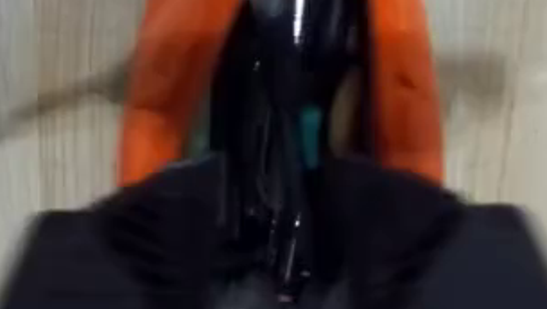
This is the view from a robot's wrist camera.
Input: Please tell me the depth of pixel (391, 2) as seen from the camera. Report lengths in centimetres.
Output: Estimated at 20.4 cm.
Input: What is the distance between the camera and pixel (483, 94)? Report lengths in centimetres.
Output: 28.2 cm, roughly.
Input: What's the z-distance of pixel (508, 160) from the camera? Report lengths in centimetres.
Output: Roughly 28.9 cm.
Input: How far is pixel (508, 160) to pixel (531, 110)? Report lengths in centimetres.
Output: 2.4 cm or so.
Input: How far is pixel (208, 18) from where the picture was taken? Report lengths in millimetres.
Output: Roughly 203 mm.
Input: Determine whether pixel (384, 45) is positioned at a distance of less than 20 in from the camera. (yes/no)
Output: yes
